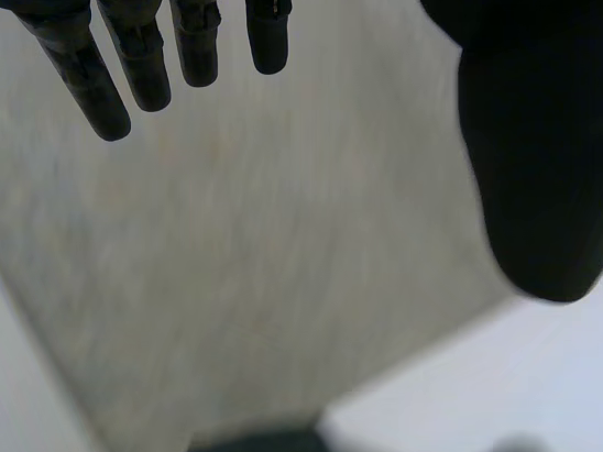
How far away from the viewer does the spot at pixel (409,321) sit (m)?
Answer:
Looks like 0.656 metres.
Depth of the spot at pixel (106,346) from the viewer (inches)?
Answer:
Maybe 22.1 inches.
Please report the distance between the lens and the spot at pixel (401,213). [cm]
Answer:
About 64.9 centimetres.
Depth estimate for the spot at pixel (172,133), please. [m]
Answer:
The spot at pixel (172,133) sits about 0.576 metres away.
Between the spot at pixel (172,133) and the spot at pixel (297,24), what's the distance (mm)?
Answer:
Around 234 millimetres.
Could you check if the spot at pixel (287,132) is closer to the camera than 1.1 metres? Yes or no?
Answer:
Yes
